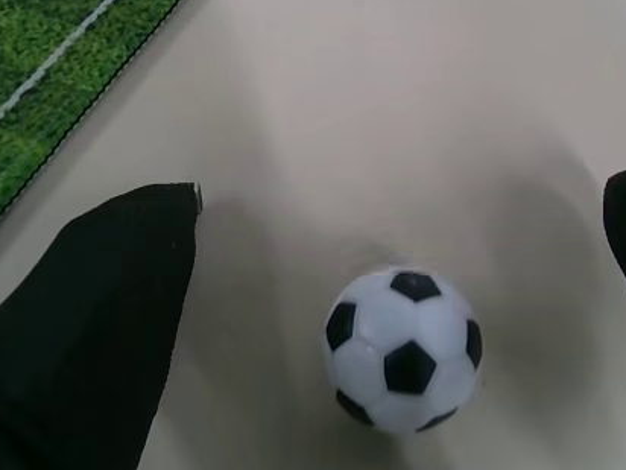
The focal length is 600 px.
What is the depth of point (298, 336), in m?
0.093
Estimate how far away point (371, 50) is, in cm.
12.3
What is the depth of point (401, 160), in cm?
11.1
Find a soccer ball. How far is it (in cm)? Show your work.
Location: (404, 344)
Endpoints: (384, 431), (418, 272)
Apparent size = √((418 − 384)² + (431 − 272)²) = 163 px
Physical size ≈ 2.0 cm
Depth = focal length × physical size ÷ apparent size = 600 × 2.0 ÷ 163 = 7.4 cm
